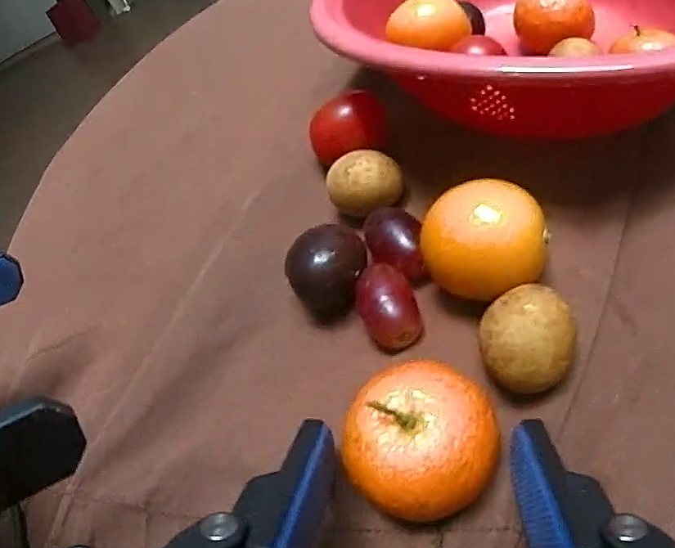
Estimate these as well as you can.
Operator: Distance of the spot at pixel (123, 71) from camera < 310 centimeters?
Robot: Yes.
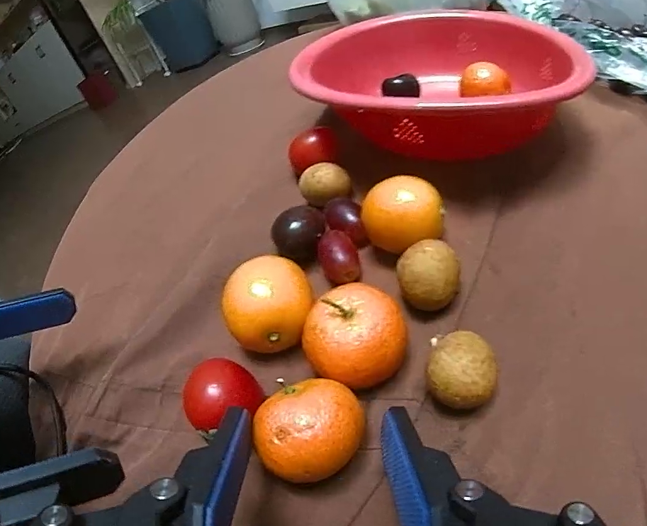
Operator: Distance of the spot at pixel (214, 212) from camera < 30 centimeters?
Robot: Yes.
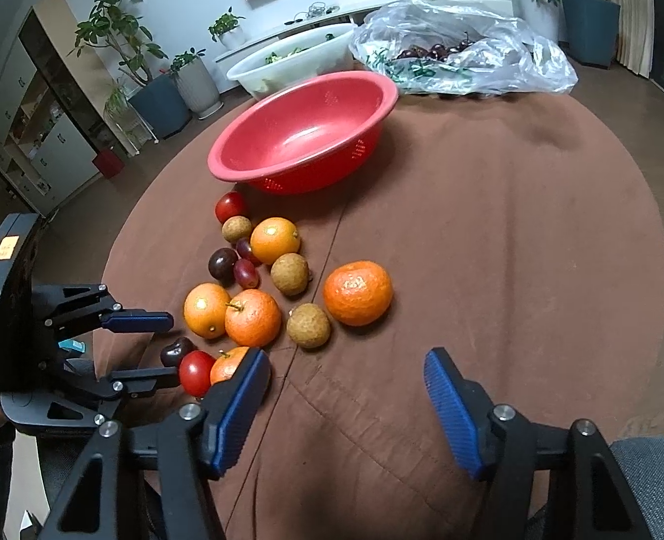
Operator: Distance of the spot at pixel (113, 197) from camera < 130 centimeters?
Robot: No.
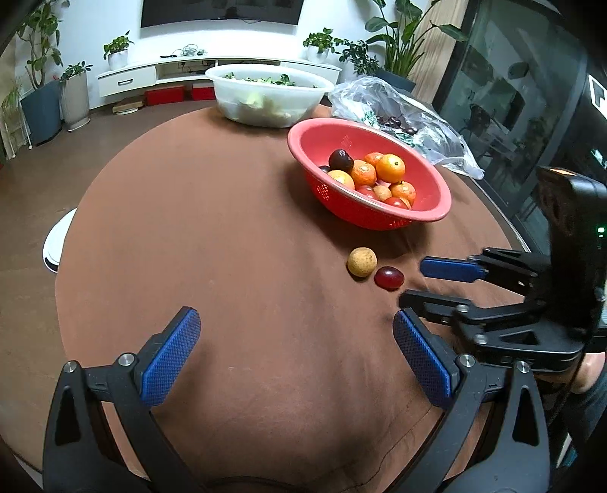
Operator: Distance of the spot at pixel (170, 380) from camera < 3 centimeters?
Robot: No.
